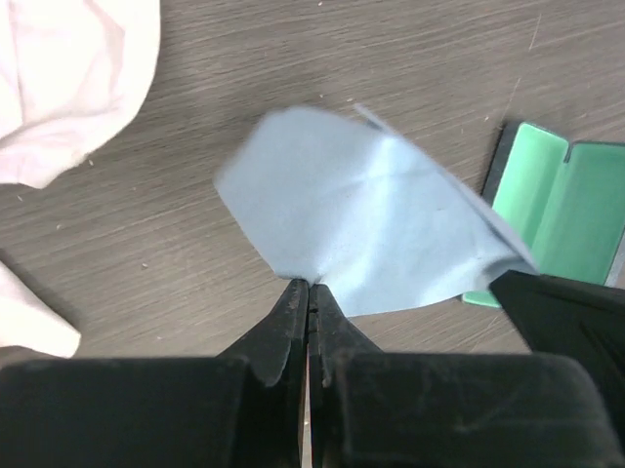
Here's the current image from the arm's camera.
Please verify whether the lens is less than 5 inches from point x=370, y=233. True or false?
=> false
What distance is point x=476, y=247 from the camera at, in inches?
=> Point x=476, y=247 is at a depth of 6.5 inches.
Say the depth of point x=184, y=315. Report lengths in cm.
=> Along the camera's viewing axis, point x=184, y=315 is 29.0 centimetres out.
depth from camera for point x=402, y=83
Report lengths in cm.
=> Point x=402, y=83 is at a depth of 30.9 centimetres.
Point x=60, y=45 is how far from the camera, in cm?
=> Relative to the camera, point x=60, y=45 sits at a depth of 21.5 centimetres.
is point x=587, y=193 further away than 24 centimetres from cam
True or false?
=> true
